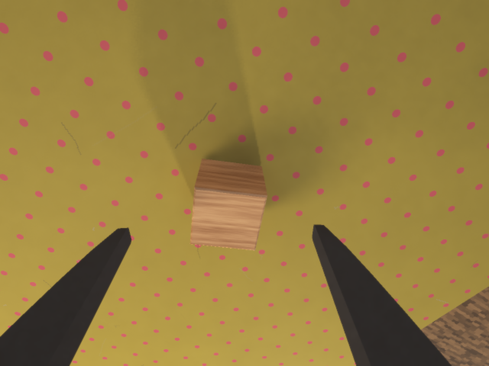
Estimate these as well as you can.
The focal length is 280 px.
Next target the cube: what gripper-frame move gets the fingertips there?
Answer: Right by 0.1 in, then up by 0.3 in, then forward by 0.5 in
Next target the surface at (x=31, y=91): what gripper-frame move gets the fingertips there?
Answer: Left by 4.1 in, then up by 2.3 in, then forward by 2.0 in
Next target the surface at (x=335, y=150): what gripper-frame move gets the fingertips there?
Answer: Right by 2.7 in, then up by 0.9 in, then forward by 2.0 in
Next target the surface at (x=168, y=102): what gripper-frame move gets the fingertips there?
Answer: Left by 1.2 in, then up by 2.1 in, then forward by 2.0 in
